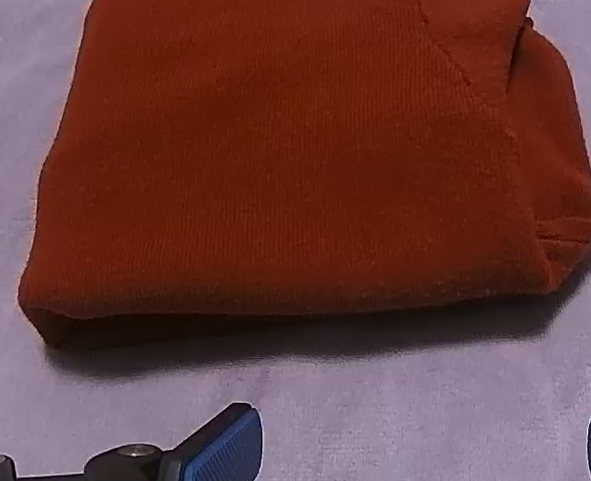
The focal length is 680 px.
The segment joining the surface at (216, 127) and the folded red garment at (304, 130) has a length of 38 mm.
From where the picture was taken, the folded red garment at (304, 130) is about 267 mm away.
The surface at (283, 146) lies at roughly 266 mm from the camera.
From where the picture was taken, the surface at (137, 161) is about 277 mm away.
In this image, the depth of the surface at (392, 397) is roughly 245 mm.
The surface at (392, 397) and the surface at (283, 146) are 105 mm apart.
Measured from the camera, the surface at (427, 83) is 263 mm away.
